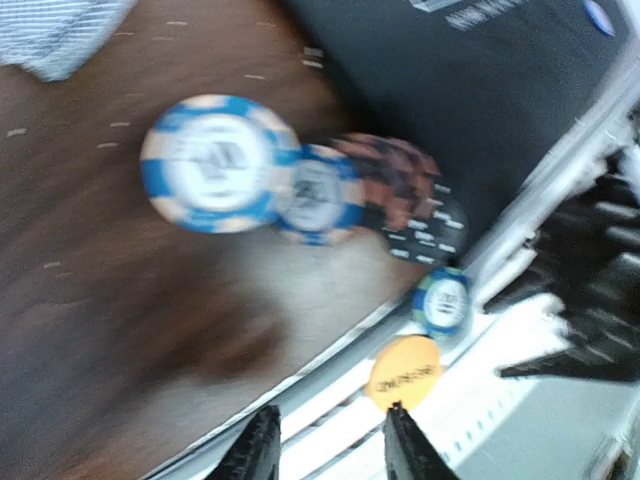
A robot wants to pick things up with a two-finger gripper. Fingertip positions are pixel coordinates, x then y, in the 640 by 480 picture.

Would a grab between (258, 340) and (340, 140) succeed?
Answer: No

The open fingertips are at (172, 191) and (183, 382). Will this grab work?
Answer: No

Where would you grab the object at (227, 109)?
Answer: [[133, 165], [305, 186]]

